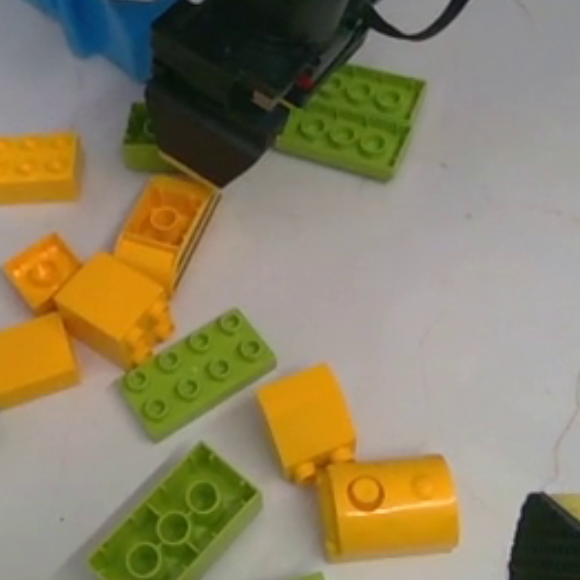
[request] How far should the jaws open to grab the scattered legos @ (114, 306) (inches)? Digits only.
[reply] 2.0
